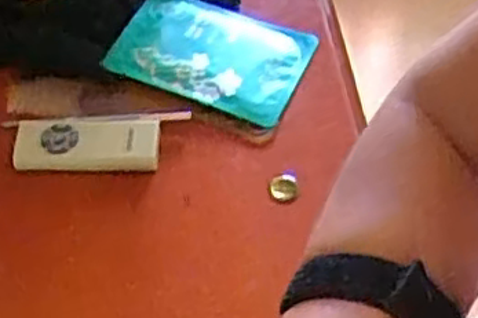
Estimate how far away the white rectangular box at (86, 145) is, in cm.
61.1
